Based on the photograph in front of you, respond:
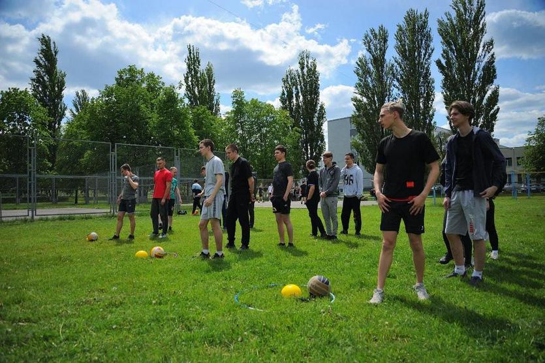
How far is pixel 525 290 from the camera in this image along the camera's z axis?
14.3ft

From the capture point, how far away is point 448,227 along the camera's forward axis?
4805 millimetres

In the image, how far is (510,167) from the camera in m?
68.3

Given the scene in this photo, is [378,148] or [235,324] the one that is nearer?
[235,324]

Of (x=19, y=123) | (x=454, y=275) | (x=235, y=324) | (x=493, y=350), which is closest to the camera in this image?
(x=493, y=350)

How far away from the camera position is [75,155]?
19.3m

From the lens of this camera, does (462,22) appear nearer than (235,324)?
No

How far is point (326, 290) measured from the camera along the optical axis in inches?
167

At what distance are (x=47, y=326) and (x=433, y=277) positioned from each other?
4710mm

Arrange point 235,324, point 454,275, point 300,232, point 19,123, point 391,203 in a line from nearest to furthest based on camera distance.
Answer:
point 235,324 → point 391,203 → point 454,275 → point 300,232 → point 19,123

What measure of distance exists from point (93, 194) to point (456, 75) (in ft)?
103

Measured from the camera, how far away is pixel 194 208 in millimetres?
17094

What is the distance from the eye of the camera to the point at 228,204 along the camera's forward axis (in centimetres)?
781

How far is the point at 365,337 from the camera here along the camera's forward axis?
3.07 meters

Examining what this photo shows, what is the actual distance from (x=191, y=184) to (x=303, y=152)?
2939cm

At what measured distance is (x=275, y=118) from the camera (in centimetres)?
4831

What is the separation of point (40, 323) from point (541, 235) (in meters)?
10.2

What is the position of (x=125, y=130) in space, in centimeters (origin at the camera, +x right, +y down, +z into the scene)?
(-1325, -456, 3259)

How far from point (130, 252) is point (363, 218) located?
9.64m

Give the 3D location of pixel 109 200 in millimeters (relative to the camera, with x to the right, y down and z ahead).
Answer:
(-8086, 922, 17906)

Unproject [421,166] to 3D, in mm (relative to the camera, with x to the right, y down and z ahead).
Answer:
(1699, -175, 4125)

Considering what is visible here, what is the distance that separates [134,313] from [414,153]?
3.42 meters

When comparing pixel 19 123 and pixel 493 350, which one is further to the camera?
pixel 19 123
